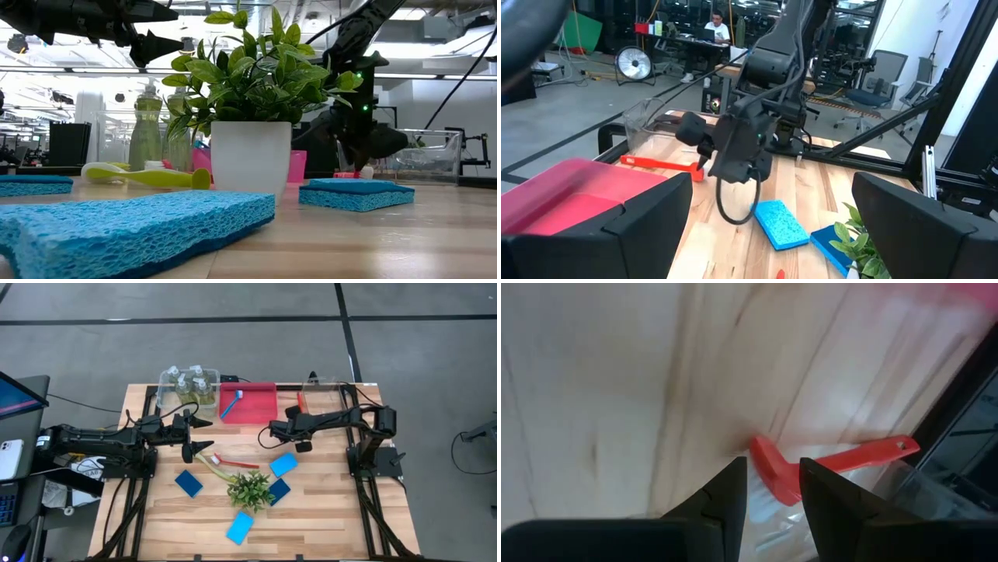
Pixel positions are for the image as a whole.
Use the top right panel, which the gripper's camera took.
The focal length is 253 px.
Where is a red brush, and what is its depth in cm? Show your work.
Position in the image: (656, 163)
Endpoints: (626, 164), (703, 172)
Span in pixels = √((703 - 626)² + (172 - 164)²) = 77 px
True span ≈ 17.0 cm
Depth = focal length · true span / span in pixels = 253 · 17.0 / 77 = 55.9 cm
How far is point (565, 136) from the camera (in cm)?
224.4
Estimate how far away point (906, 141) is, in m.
3.236
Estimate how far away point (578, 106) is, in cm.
286.9
